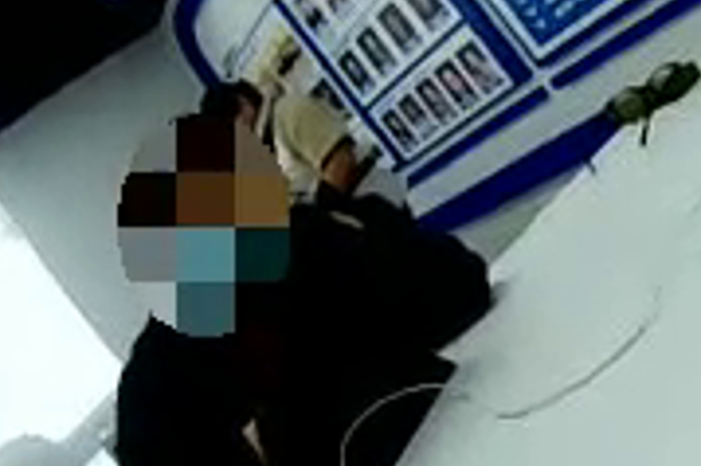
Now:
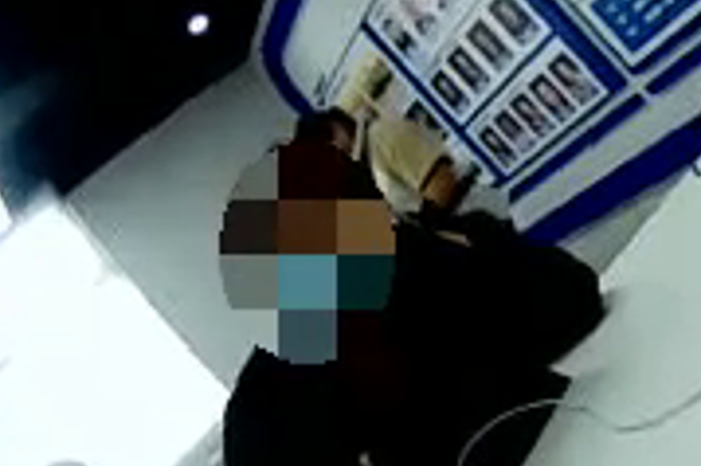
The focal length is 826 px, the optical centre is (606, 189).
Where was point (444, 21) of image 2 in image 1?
[356, 1]
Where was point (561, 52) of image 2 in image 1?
[470, 41]
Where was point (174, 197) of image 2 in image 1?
[77, 162]
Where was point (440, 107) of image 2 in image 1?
[345, 87]
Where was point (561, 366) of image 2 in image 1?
[448, 351]
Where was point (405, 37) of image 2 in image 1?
[316, 14]
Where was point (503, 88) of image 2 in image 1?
[409, 71]
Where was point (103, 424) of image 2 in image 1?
out of view
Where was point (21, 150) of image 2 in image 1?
out of view
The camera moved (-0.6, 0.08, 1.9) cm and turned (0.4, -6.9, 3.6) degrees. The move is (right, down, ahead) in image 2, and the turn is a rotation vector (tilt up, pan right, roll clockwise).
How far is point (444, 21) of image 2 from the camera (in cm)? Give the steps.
In image 1: (356, 1)
Lens distortion: too large to triangulate
Depth: about 357.3 cm
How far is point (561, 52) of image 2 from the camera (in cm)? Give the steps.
In image 1: (470, 41)
Lens distortion: small
Without the rotation = (470, 41) rotated by (-0.4, 6.9, -3.6) degrees = (562, 54)
Shift in y = 54 - 52 = 2 px, too small to triangulate
Depth: about 329.1 cm
